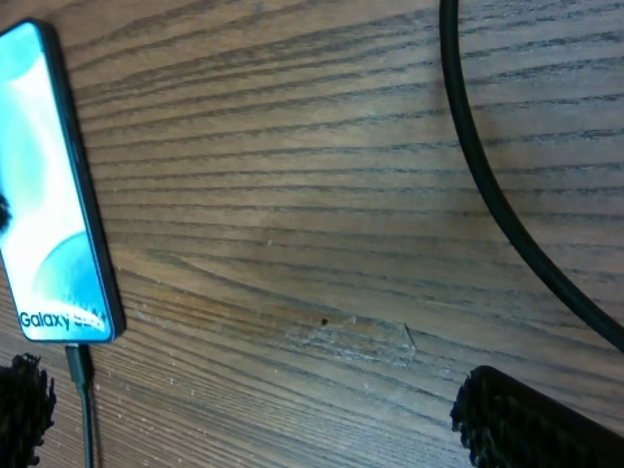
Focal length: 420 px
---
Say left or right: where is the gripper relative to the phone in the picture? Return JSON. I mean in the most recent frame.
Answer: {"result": "right"}
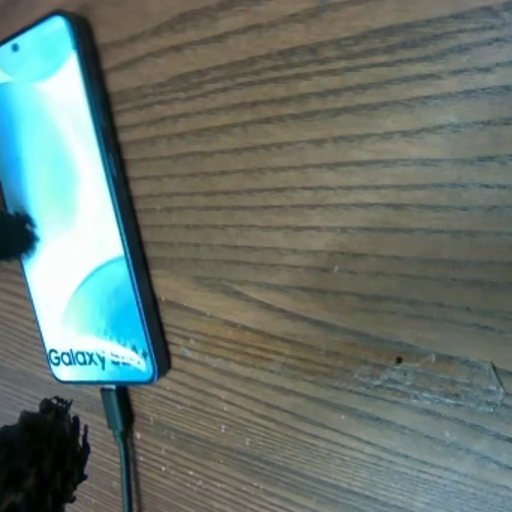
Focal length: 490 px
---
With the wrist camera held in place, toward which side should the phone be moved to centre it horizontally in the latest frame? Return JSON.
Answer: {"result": "right"}
